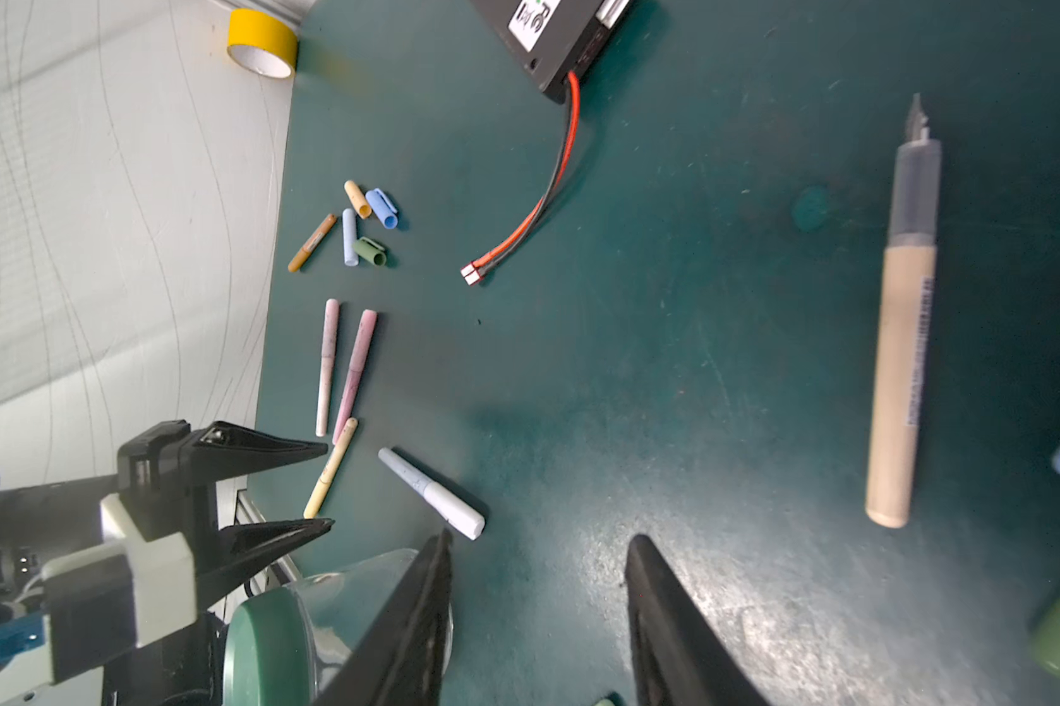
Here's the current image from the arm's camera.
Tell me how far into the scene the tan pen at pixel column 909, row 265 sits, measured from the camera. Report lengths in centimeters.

Close to 12.9 cm.

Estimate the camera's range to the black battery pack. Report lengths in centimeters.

About 23.2 cm.

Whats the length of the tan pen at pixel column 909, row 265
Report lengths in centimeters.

Around 12.1 cm, longest side.

